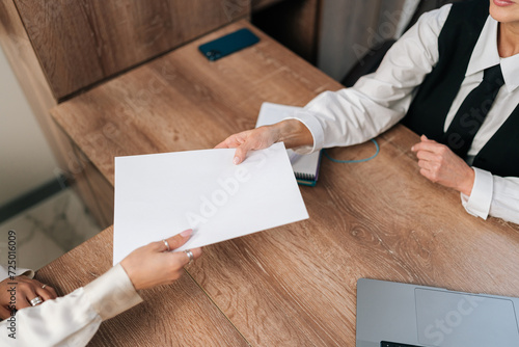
Checking: how far is the black smartphone near 228,44 from my camera right now in centimetres? I'd say 132.5 cm.
Checking: how far is the spiral notebook from my camera right now in centimetres? I'd say 107.7 cm.
Checking: how far is pixel 361,267 from my camera right now in centimetres? I'd say 96.3 cm.
Checking: how far is pixel 237,208 from my camera right now in centimetres? I'd say 92.4 cm.
